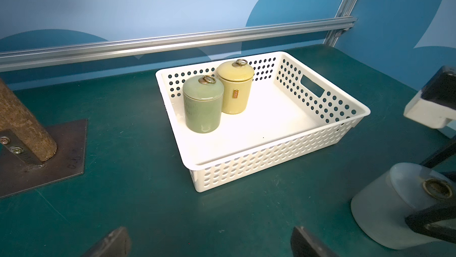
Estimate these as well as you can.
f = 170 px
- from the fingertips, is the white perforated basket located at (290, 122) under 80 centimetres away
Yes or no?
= Yes
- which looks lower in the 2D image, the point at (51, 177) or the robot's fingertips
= The robot's fingertips
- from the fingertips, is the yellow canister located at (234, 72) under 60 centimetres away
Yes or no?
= Yes
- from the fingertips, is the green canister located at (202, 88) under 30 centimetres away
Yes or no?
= Yes
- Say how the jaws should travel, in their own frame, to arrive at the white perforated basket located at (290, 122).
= 17.8 centimetres right; 6.2 centimetres down; 28.6 centimetres forward
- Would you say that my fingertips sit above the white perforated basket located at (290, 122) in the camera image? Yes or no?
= No
